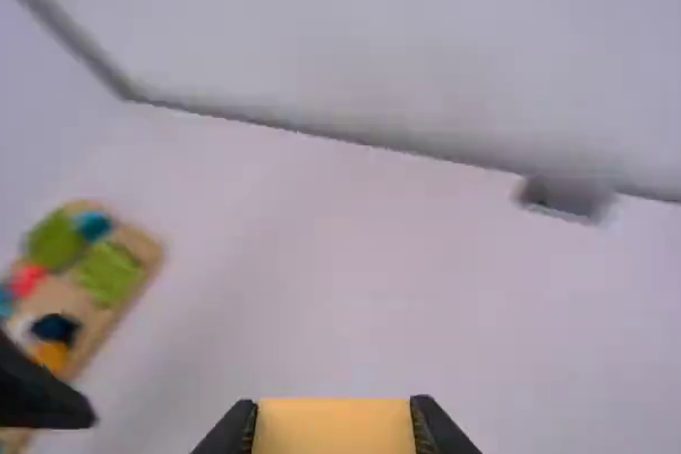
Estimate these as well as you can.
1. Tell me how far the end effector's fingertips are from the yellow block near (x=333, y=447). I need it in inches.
0.4 inches
